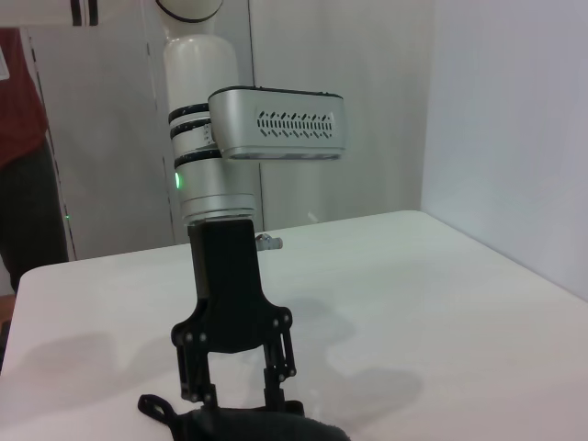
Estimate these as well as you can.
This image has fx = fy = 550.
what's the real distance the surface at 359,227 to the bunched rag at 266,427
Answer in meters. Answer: 0.481 meters
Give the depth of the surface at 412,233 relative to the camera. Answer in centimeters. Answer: 80.2 centimeters
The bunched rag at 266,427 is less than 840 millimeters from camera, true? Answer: Yes
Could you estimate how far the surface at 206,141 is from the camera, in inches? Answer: 14.6 inches
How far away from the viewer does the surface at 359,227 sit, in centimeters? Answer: 82.9 centimeters
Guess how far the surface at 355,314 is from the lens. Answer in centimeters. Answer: 59.5 centimeters
